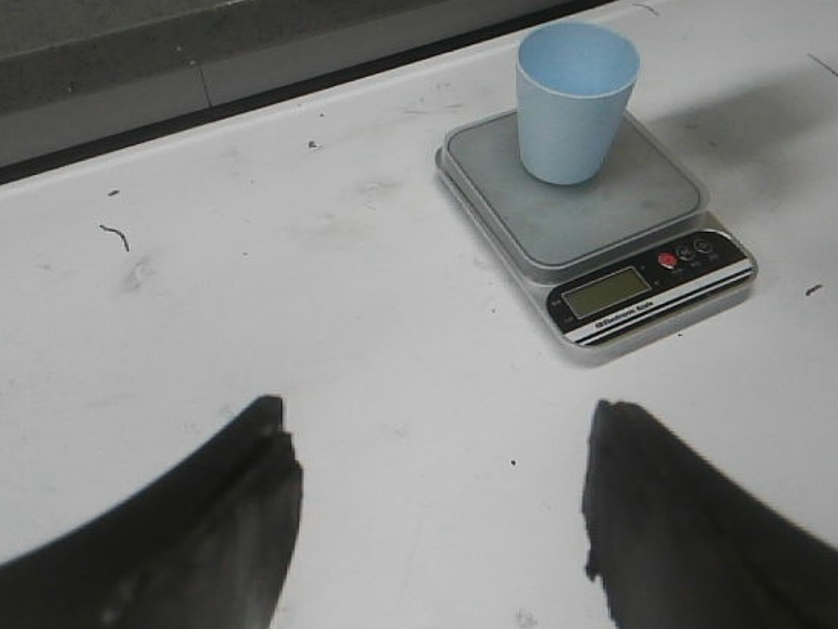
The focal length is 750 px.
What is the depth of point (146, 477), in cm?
40.8
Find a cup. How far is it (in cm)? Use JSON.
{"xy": [577, 68], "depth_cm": 48.9}
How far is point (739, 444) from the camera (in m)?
0.42
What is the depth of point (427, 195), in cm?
54.8
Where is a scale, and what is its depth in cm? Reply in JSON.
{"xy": [622, 258], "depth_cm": 48.1}
